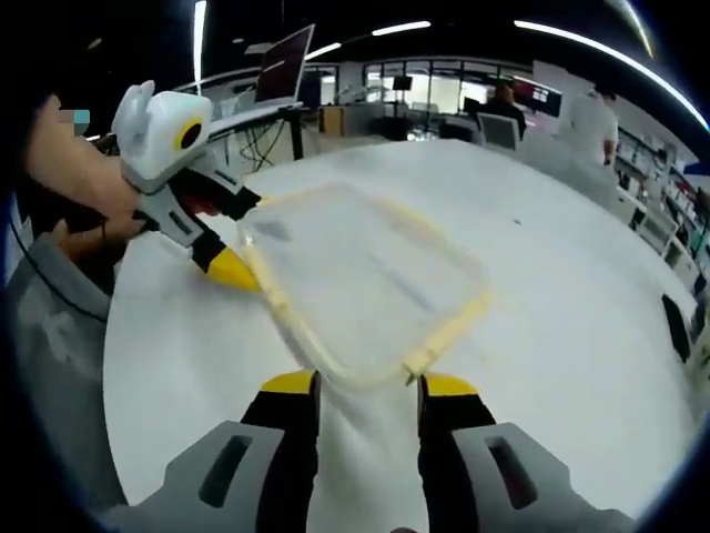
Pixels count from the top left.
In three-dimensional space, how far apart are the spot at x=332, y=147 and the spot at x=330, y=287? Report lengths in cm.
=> 417.5 centimeters
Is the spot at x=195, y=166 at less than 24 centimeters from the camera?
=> yes
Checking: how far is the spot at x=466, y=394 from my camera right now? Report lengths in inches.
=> 3.1 inches
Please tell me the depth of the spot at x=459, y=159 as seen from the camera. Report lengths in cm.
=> 59.2 centimeters
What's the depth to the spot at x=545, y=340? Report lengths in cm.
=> 16.1 centimeters
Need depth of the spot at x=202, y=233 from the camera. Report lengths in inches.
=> 6.0 inches
